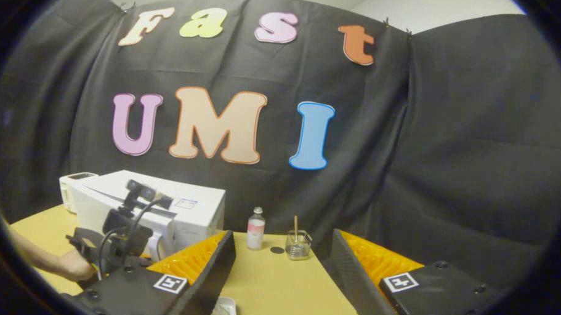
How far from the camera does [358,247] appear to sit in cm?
11.7

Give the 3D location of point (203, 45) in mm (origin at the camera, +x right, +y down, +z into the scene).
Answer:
(-341, -549, 681)

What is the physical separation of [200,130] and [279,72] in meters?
0.427

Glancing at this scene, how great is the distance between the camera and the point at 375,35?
29.71 inches

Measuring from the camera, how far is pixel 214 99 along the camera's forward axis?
29.16 inches

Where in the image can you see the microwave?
(167, 202)

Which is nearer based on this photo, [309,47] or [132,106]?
[132,106]

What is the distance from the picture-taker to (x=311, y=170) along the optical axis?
0.843 m

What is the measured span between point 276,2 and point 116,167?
3.947ft

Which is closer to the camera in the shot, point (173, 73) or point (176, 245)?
point (176, 245)

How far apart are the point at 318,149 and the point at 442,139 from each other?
0.529 m

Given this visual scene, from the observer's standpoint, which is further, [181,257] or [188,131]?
[188,131]

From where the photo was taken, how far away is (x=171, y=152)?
2.406 feet

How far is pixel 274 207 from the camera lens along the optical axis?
84.5 cm

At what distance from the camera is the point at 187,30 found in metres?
0.647

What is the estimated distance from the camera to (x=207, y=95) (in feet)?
2.393

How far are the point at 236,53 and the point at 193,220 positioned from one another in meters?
0.753

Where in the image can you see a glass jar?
(298, 245)

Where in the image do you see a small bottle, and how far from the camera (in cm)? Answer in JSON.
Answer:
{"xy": [255, 229], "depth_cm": 68.4}

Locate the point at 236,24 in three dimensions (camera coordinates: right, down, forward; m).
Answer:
(-0.209, -0.689, 0.695)
